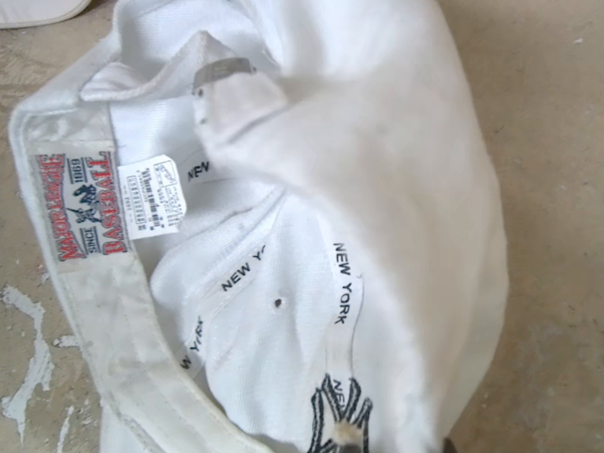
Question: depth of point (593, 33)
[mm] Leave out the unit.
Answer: 152

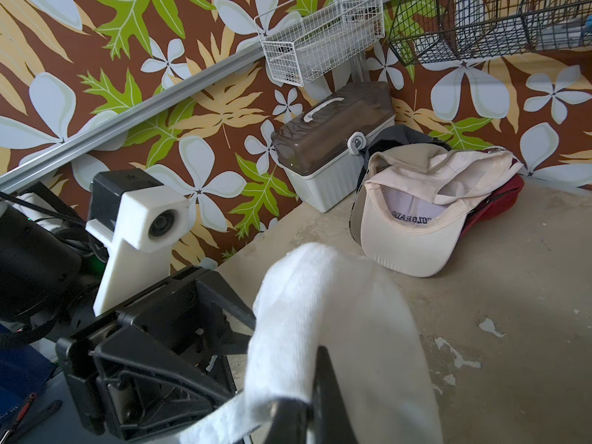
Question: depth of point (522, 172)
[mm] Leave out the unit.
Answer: 554

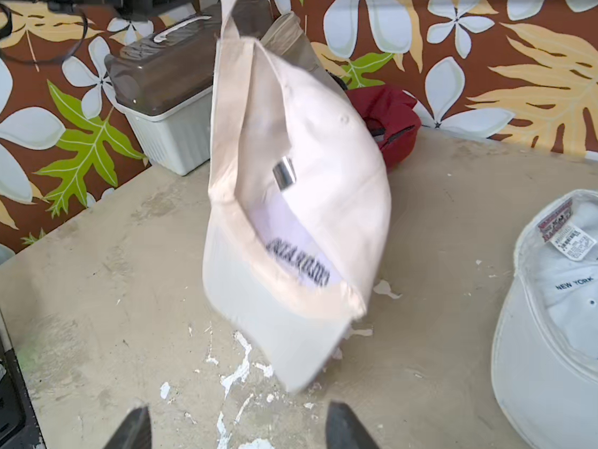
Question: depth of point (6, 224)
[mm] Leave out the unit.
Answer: 612

